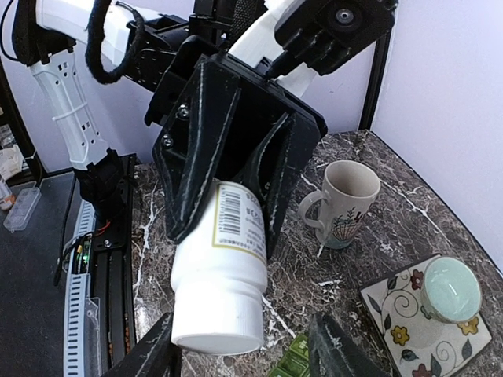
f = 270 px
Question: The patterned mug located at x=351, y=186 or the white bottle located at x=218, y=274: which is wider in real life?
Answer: patterned mug

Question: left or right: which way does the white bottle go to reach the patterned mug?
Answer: right

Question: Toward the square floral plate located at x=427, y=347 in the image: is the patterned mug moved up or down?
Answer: down

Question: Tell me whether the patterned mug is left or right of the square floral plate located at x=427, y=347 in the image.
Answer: left

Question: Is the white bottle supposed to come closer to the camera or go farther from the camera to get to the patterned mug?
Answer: farther

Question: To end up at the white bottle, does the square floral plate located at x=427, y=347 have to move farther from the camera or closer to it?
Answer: closer

